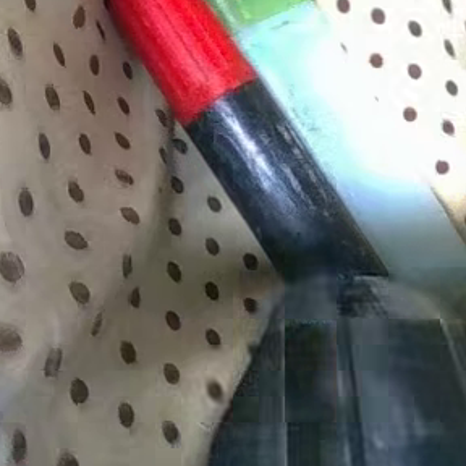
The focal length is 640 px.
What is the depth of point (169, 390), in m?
0.103
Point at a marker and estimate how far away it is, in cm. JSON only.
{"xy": [228, 112], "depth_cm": 11.4}
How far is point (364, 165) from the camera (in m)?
0.123
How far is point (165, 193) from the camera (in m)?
0.129
